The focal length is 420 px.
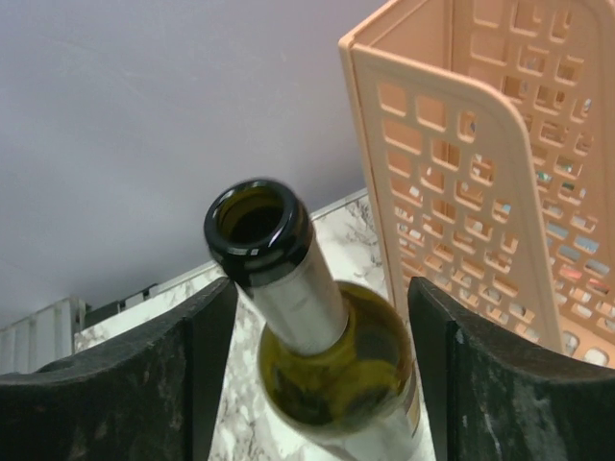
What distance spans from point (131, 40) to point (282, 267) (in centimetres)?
29.1

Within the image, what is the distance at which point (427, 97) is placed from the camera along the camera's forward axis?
0.556 feet

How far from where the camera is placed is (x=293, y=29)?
35.9cm

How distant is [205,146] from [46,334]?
0.277 meters

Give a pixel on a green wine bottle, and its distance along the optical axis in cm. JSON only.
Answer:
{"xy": [332, 365], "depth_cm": 15.9}

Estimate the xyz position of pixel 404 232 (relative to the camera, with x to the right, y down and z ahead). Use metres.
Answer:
(0.063, 0.002, 0.269)

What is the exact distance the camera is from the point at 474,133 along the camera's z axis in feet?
0.542

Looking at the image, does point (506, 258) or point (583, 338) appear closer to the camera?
point (506, 258)

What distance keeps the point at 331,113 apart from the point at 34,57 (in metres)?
0.251

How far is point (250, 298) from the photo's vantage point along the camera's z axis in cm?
12.0

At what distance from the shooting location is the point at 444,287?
283mm

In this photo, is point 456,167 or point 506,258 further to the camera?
point 506,258

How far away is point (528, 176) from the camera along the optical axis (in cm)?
15.7

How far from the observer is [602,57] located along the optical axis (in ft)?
0.592

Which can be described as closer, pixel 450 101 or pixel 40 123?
pixel 450 101

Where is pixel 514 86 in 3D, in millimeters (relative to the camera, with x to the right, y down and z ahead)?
(116, -81, 225)

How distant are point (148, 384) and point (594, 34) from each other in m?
0.219

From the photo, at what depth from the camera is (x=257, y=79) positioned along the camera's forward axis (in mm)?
379
